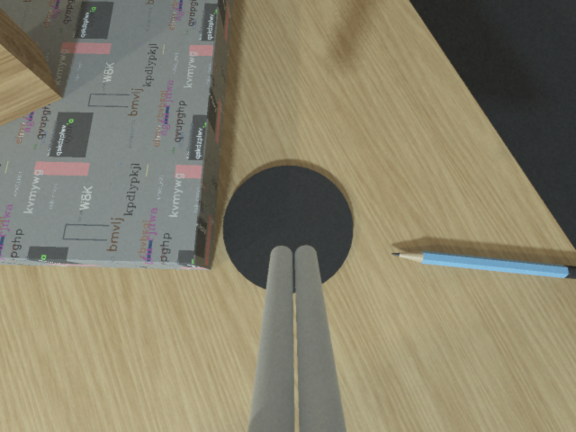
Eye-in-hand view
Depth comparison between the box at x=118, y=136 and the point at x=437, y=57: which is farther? The more distant is the point at x=437, y=57.
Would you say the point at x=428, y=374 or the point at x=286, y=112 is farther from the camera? The point at x=286, y=112 lies farther out.
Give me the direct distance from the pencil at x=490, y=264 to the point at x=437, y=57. 160 millimeters or so.
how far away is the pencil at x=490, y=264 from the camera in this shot Depth: 211 millimeters.
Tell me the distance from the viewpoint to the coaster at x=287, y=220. Roughly 222 millimeters from the viewpoint.
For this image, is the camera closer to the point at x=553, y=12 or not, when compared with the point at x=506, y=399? no
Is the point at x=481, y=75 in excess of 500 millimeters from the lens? yes
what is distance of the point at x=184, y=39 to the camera Approximately 213 millimeters.
